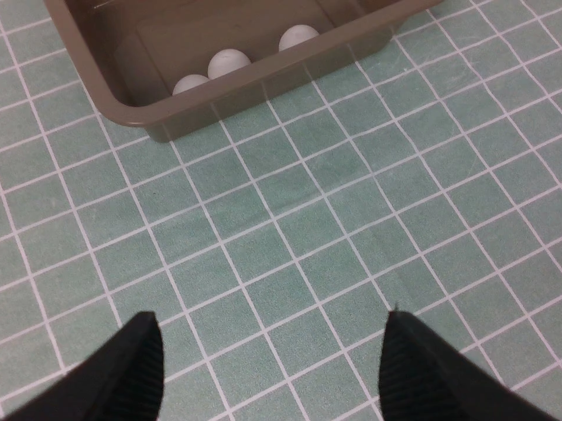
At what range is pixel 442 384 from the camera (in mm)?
85

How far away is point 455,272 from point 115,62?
1.141ft

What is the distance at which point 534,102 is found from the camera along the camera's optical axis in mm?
503

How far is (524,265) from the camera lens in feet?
1.44

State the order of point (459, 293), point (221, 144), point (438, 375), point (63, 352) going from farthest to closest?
1. point (221, 144)
2. point (459, 293)
3. point (63, 352)
4. point (438, 375)

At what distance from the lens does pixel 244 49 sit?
495 mm

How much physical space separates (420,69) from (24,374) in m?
0.43

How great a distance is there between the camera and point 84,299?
0.40m

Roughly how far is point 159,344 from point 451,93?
45.2cm

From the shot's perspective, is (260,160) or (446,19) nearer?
(260,160)

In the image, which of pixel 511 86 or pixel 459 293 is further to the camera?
pixel 511 86

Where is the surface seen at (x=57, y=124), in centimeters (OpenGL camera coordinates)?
(-19.4, 7.5, -45.6)

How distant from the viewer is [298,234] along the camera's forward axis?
0.43m

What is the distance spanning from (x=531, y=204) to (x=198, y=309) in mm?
294

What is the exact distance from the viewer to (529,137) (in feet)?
1.60

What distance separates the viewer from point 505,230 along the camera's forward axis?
449mm

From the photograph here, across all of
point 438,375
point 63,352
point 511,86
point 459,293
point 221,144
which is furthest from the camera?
point 511,86

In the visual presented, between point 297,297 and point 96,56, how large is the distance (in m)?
0.24

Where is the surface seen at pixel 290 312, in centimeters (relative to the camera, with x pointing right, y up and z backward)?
(0.7, -7.9, -40.7)

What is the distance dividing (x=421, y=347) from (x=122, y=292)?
13.42 inches

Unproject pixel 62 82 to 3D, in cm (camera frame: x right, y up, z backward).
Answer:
(-19.7, 11.5, -47.3)

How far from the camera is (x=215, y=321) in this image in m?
0.40

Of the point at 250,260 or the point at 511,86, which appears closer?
the point at 250,260
